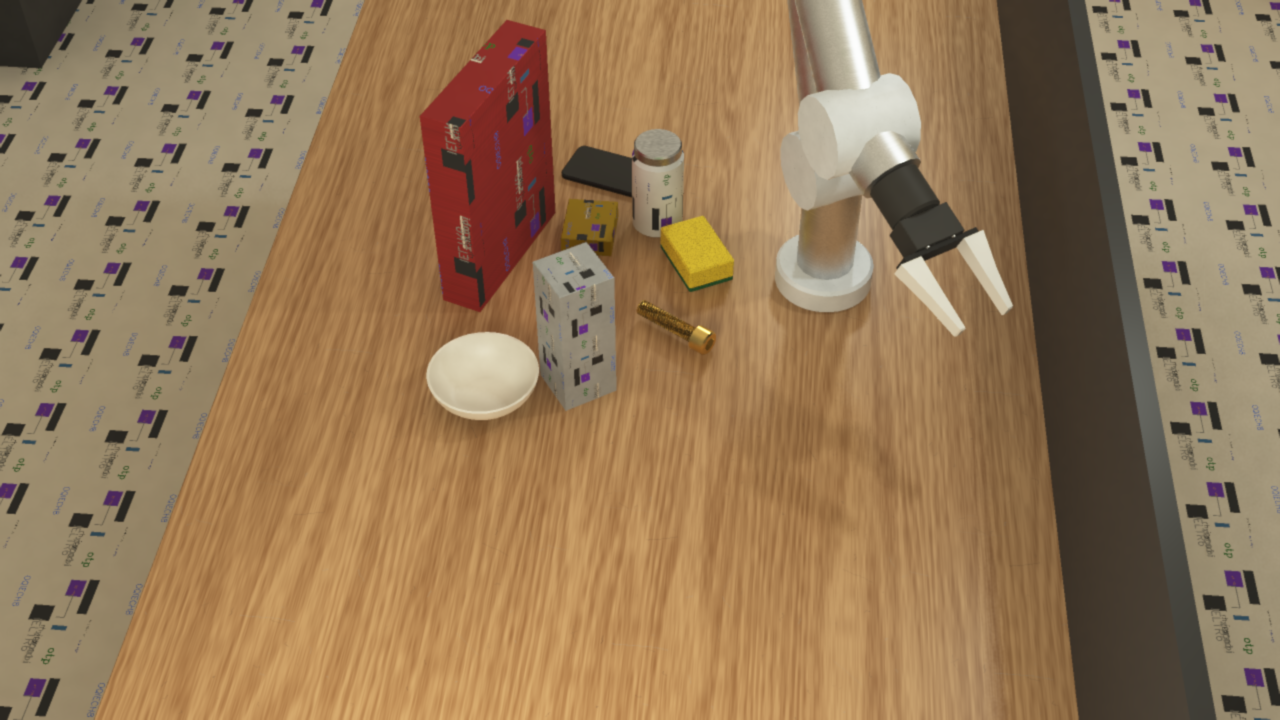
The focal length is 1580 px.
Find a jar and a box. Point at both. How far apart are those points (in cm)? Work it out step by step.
Jar: at (657, 181), depth ≈ 197.8 cm
Box: at (590, 225), depth ≈ 203.0 cm
Gap across the image ≈ 9.9 cm
Depth gap = 203.0 - 197.8 = 5.2 cm
Straight-line distance = sqrt(gap across the image^2 + depth gap^2) = sqrt(9.9^2 + 5.2^2) = 11.2 cm
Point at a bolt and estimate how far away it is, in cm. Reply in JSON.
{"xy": [679, 327], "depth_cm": 190.7}
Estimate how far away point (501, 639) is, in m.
1.625
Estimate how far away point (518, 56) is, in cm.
184.2
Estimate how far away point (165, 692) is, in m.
1.583
